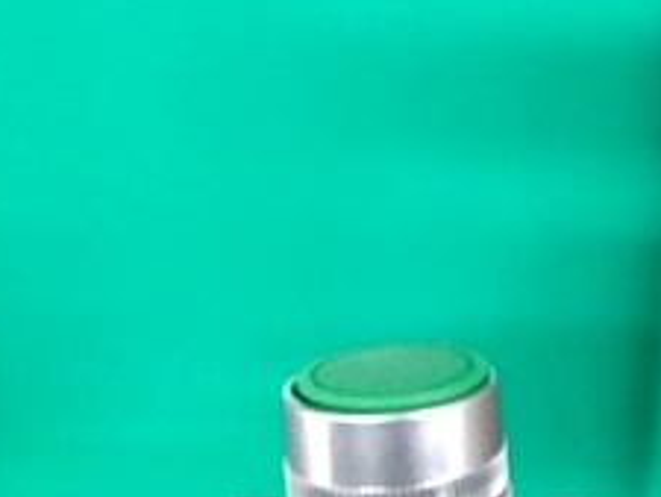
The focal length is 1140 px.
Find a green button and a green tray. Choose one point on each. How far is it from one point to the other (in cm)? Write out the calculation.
Green button: pixel (383, 377), depth ≈ 14.3 cm
Green tray: pixel (142, 69), depth ≈ 28.9 cm
Difference in the image plane ≈ 9.2 cm
Depth difference = 28.9 - 14.3 = 14.6 cm
Total distance = √(difference in the image plane² + depth difference²) = √(9.2² + 14.6²) = 17.3 cm
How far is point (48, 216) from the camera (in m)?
0.300
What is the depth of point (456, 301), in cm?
30.7
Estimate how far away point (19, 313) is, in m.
0.308
